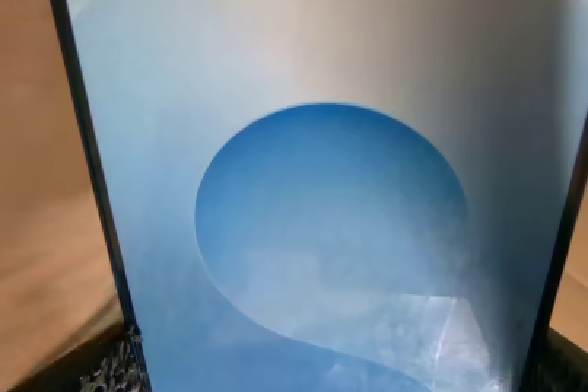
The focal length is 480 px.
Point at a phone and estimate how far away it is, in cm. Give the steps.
Pixel: (334, 197)
Endpoints: (94, 182), (584, 182)
Span in pixels = 584 − 94 = 490 px
Actual span ≈ 7.5 cm
Depth = focal length × actual span ÷ span in pixels = 480 × 7.5 ÷ 490 = 7.3 cm
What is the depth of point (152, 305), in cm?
8.3
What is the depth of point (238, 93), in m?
0.07
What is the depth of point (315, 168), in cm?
7.2
